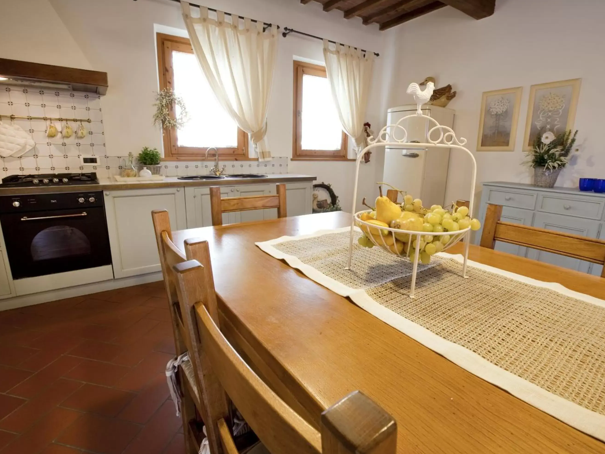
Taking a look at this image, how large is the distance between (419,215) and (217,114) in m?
3.07

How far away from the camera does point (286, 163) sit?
384cm

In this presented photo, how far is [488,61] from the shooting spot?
328 centimetres

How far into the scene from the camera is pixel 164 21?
2.91 m

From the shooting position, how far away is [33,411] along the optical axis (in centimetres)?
147

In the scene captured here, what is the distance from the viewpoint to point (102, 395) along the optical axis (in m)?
1.57

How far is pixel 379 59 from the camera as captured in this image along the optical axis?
14.1 ft

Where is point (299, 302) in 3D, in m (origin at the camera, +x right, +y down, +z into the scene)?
(-0.01, 0.20, 0.80)

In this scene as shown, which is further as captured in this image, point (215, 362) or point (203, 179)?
point (203, 179)

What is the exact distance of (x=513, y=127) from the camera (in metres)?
3.14

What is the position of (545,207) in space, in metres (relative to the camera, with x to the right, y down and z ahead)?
(2.16, -0.17, 2.65)

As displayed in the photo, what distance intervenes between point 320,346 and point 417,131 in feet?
11.0

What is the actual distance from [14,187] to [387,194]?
2467 mm

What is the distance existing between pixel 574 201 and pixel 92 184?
384cm

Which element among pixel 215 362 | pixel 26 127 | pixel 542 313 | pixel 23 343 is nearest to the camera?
pixel 215 362

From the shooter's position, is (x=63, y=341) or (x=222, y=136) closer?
(x=63, y=341)

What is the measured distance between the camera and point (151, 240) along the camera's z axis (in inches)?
106

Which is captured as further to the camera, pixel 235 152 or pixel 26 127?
pixel 235 152

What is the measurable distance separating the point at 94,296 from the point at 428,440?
9.41 ft

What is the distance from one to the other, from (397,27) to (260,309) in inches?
182

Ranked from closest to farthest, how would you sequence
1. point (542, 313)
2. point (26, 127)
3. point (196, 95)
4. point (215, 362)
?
point (215, 362) < point (542, 313) < point (26, 127) < point (196, 95)

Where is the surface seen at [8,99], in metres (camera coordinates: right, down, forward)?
(-2.33, -1.01, 2.50)

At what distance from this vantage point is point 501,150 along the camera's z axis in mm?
3246
